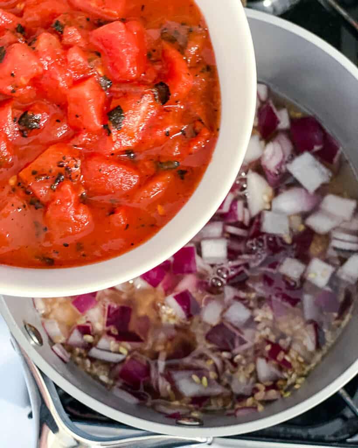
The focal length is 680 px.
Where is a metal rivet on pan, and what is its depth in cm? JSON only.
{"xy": [189, 421], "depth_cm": 34.9}
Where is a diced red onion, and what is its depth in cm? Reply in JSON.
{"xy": [194, 386], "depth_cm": 36.7}
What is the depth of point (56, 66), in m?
0.270
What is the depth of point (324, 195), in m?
0.381
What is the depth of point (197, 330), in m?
0.370
